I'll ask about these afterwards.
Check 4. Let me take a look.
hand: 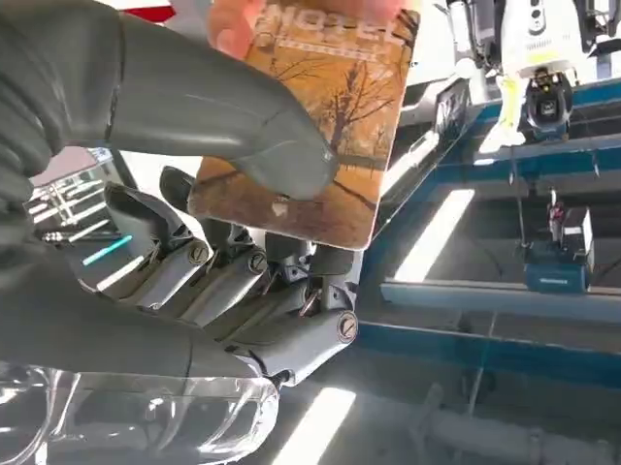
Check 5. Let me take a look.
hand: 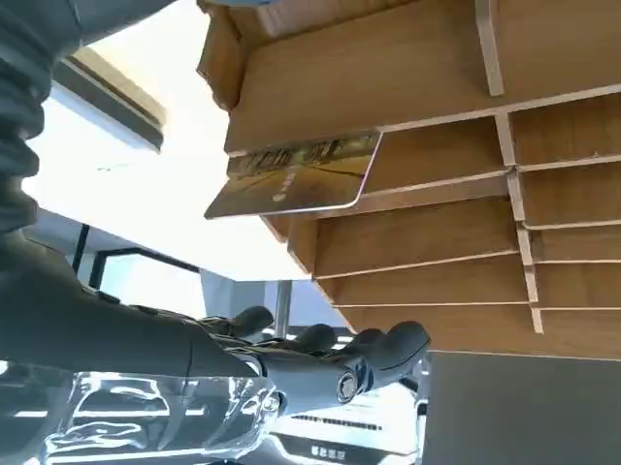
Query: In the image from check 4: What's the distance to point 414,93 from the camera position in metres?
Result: 9.16
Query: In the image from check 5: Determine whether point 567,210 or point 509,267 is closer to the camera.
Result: point 567,210
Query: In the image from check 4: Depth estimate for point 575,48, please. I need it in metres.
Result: 1.60
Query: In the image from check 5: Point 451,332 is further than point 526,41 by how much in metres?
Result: 0.10
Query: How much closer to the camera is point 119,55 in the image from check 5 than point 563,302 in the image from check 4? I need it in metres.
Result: 1.87
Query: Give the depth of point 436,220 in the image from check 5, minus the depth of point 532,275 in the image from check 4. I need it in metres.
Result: -1.83
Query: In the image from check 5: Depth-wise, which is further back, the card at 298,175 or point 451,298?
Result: point 451,298
